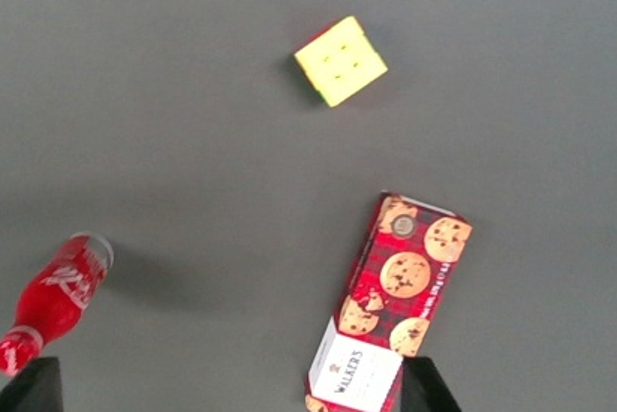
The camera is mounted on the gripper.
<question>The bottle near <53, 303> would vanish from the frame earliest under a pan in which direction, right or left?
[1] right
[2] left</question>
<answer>1</answer>
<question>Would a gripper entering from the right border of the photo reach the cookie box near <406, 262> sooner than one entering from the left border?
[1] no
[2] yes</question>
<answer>2</answer>
